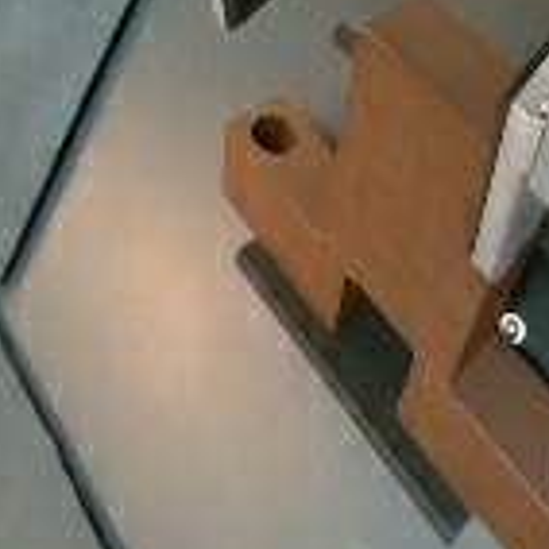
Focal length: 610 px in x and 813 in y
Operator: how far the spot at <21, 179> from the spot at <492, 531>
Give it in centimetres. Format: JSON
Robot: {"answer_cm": 29.7}
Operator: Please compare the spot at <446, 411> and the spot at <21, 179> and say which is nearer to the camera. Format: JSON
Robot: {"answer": "spot at <446, 411>"}
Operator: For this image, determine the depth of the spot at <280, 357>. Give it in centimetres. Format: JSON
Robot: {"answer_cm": 28.6}
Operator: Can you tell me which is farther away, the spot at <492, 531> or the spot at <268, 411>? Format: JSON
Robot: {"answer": "spot at <268, 411>"}
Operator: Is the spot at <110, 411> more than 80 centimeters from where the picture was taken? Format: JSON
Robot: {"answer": false}
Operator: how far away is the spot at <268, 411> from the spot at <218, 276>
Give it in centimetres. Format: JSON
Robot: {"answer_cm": 5.7}
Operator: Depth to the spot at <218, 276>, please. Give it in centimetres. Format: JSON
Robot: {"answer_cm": 30.7}
